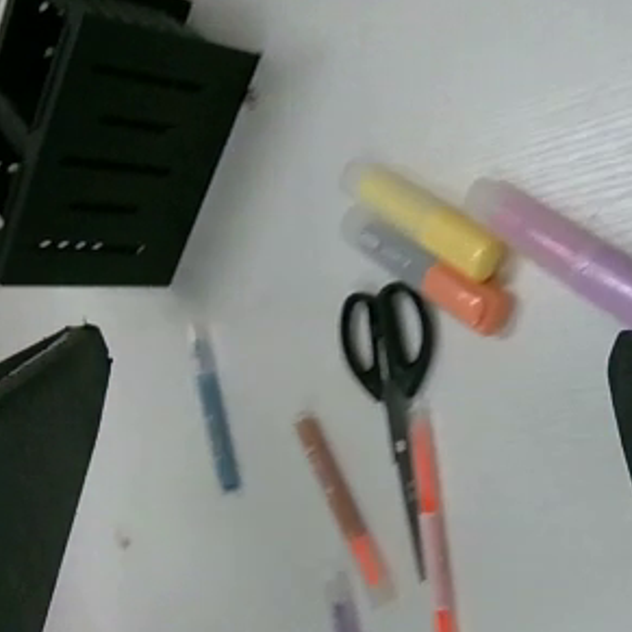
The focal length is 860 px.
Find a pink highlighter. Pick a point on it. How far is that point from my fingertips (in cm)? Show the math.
Where the fingertips would meet: at (353, 348), depth ≈ 14.9 cm
Pink highlighter: at (585, 263), depth ≈ 37.5 cm
Forward = object depth − fingertip depth = 37.5 − 14.9 = 22.6 cm
Right of the fingertips ≈ 10.2 cm
Down from the fingertips ≈ -0.5 cm
Distance = √(forward² + right² + down²) = √(22.6² + 10.2² + (-0.5)²) = 24.8 cm
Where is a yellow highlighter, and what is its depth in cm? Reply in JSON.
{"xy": [411, 209], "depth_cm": 45.0}
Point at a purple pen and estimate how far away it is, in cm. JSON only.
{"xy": [339, 591], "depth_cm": 49.1}
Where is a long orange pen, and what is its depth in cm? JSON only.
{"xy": [420, 426], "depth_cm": 45.2}
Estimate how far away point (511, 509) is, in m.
0.41
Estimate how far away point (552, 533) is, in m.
0.40
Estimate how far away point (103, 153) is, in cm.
53.7
